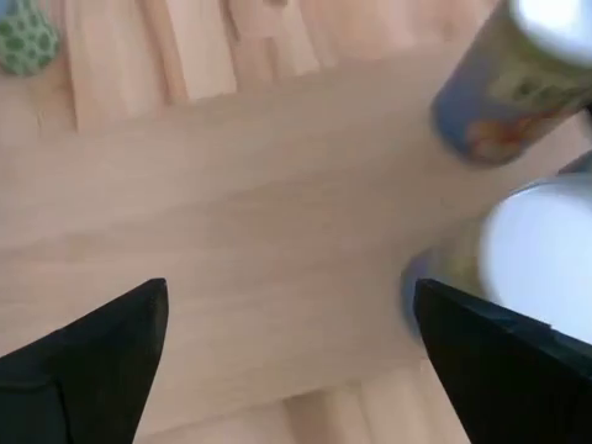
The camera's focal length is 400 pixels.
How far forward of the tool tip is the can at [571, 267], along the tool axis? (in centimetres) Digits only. 3
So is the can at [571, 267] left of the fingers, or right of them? right
